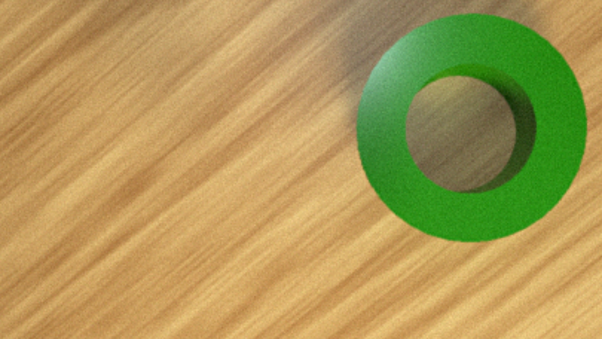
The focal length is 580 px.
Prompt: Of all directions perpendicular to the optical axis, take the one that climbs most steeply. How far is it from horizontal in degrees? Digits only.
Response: 6

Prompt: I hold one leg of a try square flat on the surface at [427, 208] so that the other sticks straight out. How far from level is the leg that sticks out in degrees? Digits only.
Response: 90

